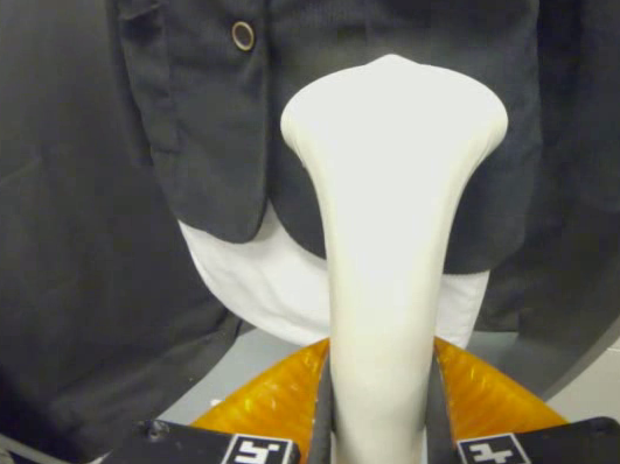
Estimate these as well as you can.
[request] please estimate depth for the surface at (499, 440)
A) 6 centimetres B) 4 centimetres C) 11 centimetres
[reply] A
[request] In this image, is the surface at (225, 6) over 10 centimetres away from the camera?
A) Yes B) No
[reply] A
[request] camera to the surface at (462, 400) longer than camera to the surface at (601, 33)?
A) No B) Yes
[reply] A
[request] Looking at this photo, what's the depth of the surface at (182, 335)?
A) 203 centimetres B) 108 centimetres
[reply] B
